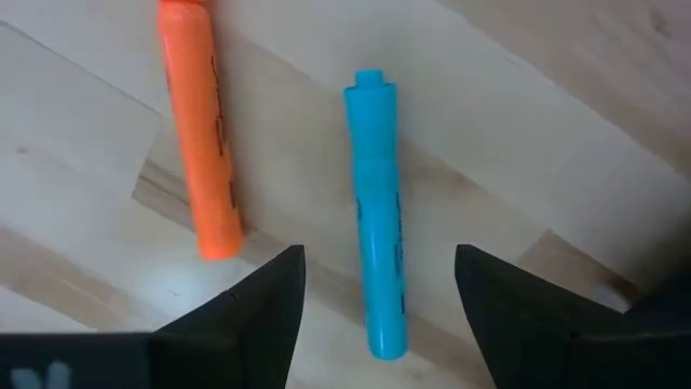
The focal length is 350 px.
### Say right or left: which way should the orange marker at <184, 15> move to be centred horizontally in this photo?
right

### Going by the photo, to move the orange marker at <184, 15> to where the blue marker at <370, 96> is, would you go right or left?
right

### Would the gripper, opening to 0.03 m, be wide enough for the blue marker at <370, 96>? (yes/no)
yes

